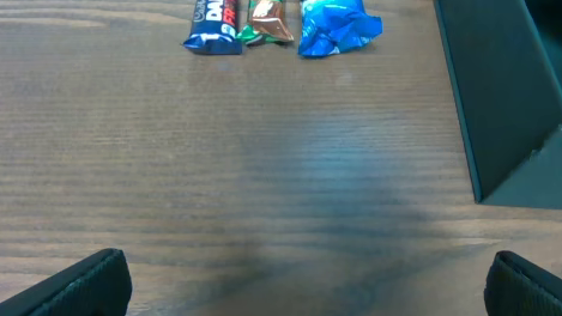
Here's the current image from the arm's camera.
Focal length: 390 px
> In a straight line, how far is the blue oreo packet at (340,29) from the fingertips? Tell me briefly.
The distance from the fingertips to the blue oreo packet at (340,29) is 7.5in.
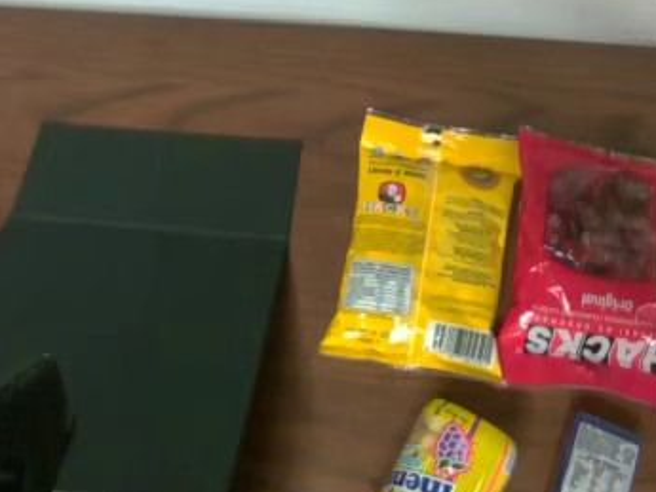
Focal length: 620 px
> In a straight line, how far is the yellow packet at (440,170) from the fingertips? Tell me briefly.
The distance from the fingertips to the yellow packet at (440,170) is 13.1in.
